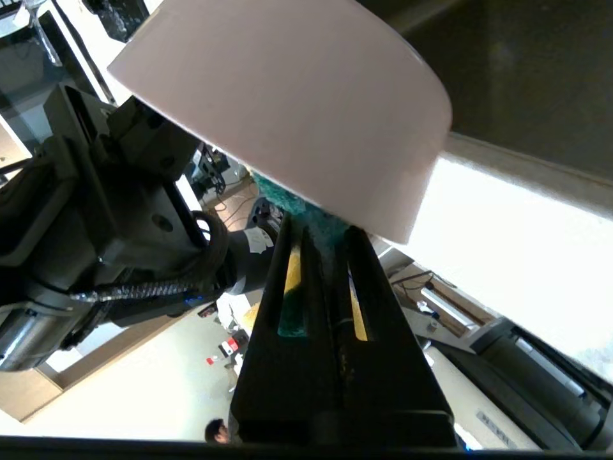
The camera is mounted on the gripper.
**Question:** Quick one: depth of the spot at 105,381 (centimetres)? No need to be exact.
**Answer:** That's 337 centimetres.

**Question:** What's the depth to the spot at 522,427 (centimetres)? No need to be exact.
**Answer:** It's about 39 centimetres away.

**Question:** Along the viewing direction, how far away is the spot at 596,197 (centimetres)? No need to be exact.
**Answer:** Its depth is about 17 centimetres.

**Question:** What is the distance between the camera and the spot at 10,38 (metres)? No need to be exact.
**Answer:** Roughly 0.91 metres from the viewpoint.

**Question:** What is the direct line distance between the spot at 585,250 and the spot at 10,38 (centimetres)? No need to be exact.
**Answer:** Around 118 centimetres.

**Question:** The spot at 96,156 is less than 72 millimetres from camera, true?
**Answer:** No.

